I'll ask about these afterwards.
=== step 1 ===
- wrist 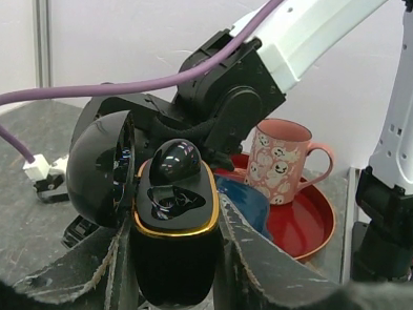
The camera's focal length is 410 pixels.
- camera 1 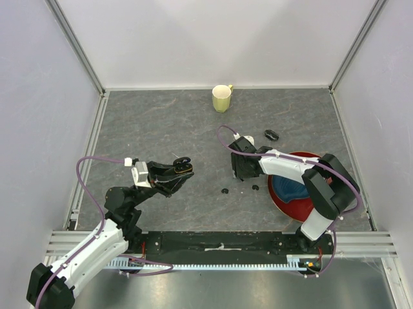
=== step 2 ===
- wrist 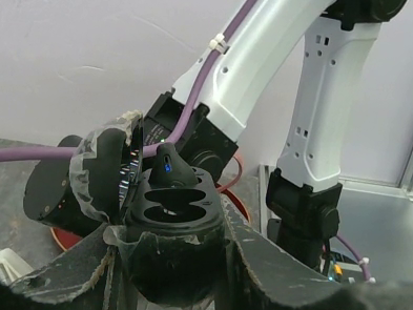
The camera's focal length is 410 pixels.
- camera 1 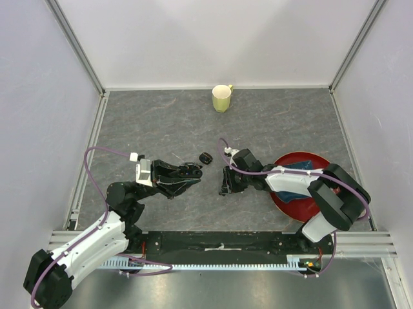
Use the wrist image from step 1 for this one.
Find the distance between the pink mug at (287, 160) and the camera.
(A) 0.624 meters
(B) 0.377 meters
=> A
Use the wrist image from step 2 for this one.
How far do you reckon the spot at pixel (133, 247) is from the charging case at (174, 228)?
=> 0.010 meters
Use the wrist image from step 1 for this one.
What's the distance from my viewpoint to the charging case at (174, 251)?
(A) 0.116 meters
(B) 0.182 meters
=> A
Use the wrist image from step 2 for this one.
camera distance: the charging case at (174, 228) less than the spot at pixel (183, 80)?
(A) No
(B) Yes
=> B
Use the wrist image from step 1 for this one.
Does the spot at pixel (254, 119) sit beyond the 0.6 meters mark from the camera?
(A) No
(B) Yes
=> A
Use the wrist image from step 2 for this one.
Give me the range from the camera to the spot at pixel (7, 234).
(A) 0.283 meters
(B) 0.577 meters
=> B
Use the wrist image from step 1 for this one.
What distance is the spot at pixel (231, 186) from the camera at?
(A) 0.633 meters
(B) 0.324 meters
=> A
